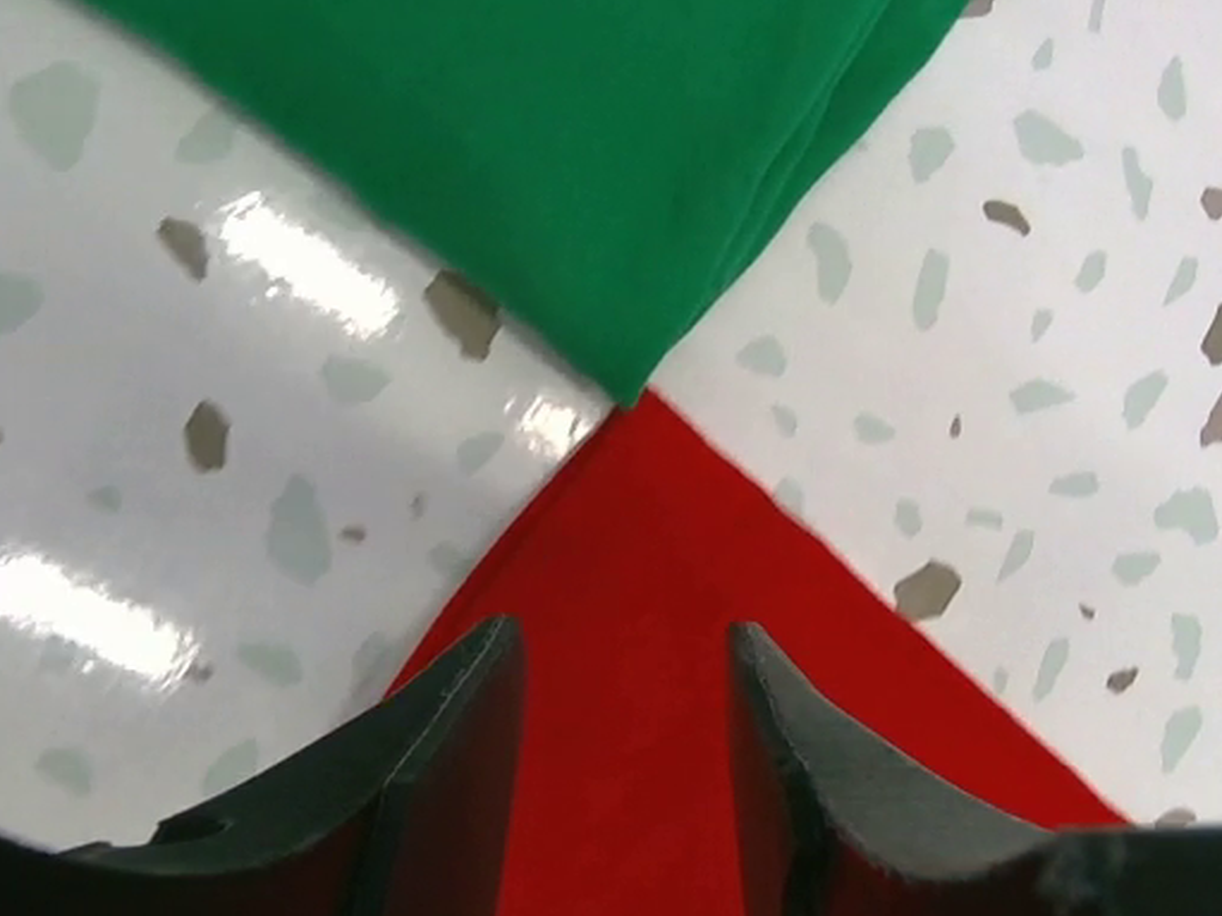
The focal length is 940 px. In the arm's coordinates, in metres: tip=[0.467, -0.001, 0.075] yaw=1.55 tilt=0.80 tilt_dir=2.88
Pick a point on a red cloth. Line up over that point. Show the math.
Red cloth: pixel (649, 548)
Where the gripper would land: (565, 577)
Gap right in the picture ≈ 0.019 m
Gap up in the picture ≈ 0.006 m
Picture right, in the arm's axes = (cos(yaw), sin(yaw)) = (cos(1.55), sin(1.55)) = (0.021, 1.000)
Picture up, in the arm's axes = (-sin(yaw), cos(yaw)) = (-1.000, 0.021)
Move = gap right * picture right + gap up * picture up = 0.019 * (0.021, 1.000) + 0.006 * (-1.000, 0.021) = (-0.006, 0.019) m
Goal = tip + move = (0.467, -0.001) + (-0.006, 0.019) = (0.461, 0.018) m
Length of the move = sqrt((-0.006)^2 + 0.019^2) = 0.01992 m
Already lined up (within 0.02 m)? 0.01992 < 0.02, so yes
